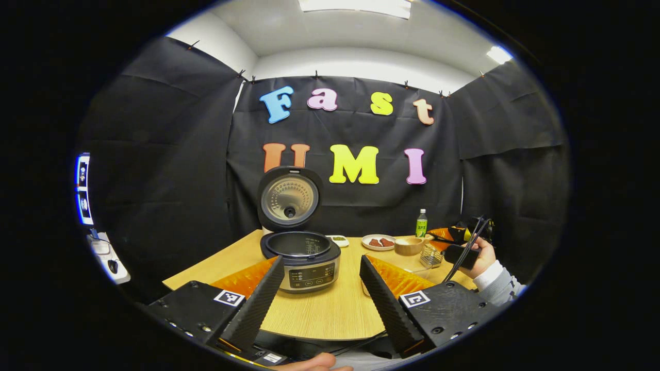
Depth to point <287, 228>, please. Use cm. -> It's about 57.5 cm away.
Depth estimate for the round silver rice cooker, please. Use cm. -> Approximately 37.3 cm.
